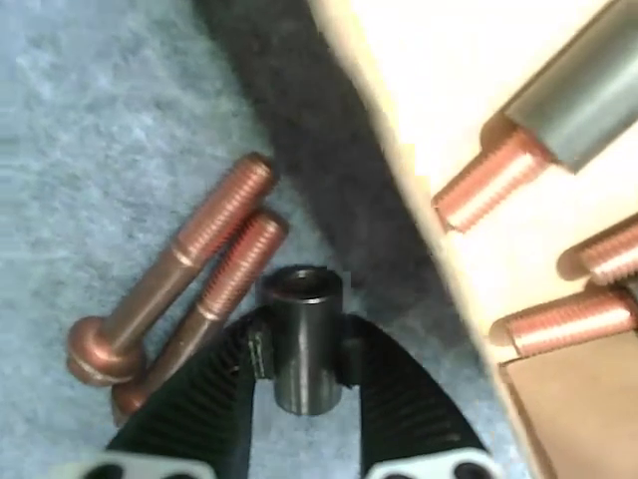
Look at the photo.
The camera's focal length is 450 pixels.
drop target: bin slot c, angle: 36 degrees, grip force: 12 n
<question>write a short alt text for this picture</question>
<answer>gripper holding a dark metal cylinder near coppery bolts</answer>
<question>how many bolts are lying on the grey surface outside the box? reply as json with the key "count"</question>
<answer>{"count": 2}</answer>
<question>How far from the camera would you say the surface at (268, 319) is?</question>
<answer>Roughly 110 millimetres.</answer>
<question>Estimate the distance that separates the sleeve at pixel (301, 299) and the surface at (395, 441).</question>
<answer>Roughly 34 millimetres.</answer>
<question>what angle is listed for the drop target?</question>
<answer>36 degrees</answer>
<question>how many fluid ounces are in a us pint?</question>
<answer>16 fluid ounces</answer>
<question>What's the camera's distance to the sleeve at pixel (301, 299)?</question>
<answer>Roughly 99 millimetres.</answer>
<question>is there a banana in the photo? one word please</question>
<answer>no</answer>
